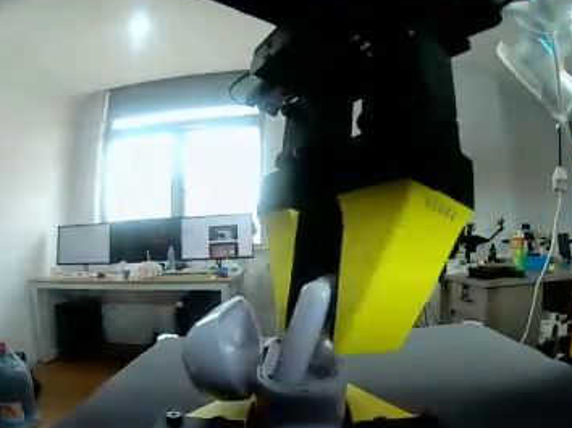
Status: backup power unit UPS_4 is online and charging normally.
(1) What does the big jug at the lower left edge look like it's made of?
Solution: Clear bluish plastic
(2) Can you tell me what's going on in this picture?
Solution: A black gripper with yellow fingers is over a small pale open case in a bright room with desks, monitors and a window.
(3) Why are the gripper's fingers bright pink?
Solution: They're yellow, not pink.
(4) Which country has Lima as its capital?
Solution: Peru
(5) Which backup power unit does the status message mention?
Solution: UPS_4
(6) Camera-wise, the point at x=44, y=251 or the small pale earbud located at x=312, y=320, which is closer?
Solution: The small pale earbud located at x=312, y=320
